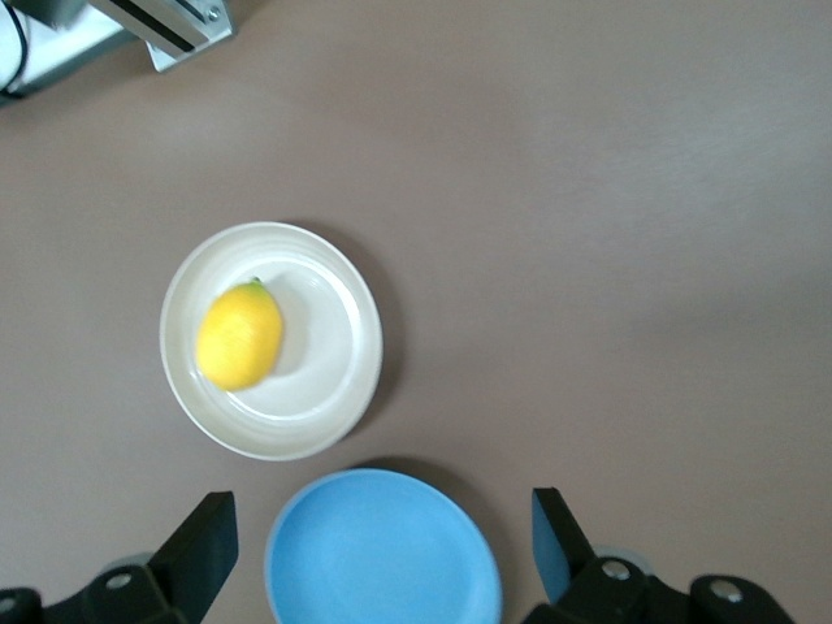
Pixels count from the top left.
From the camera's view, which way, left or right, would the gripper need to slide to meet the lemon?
left

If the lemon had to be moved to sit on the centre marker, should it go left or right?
right

